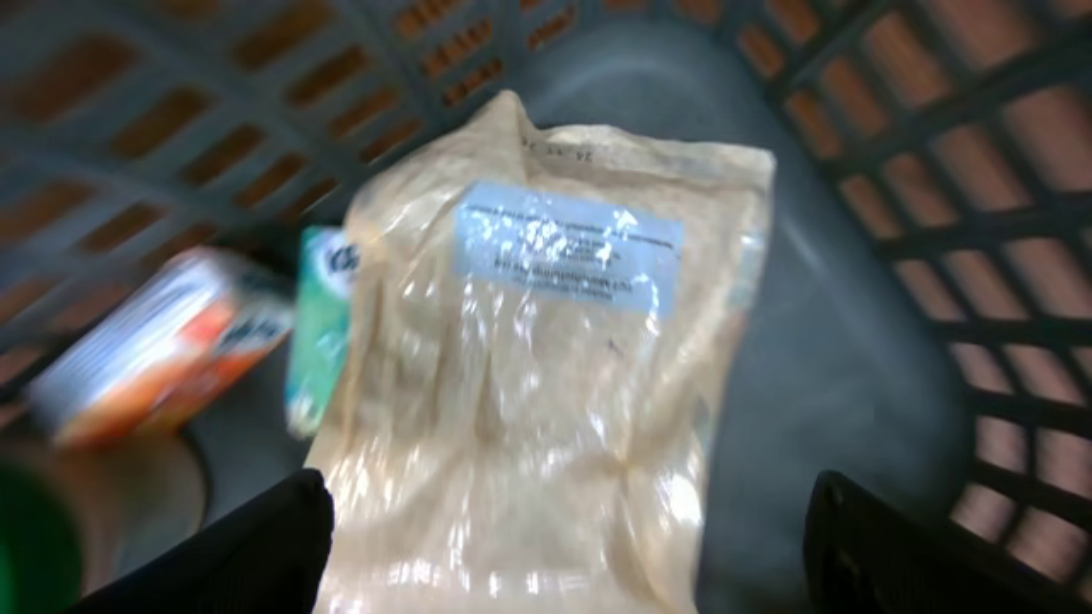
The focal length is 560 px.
[request] Should a gripper that must stay clear of the green lid @ <40, 538> avoid moving left from the green packet @ <328, 254>, as seen by the camera?
[reply] Yes.
[request] If someone named the wrong side of the green lid @ <40, 538> for the green packet @ <328, 254> from the camera's view, which side would a correction say: left or right?
[reply] Right.
[request] Would the green lid @ <40, 538> have a bigger row number than the green packet @ <328, 254> in an image array where row 0 is the top?
[reply] Yes.
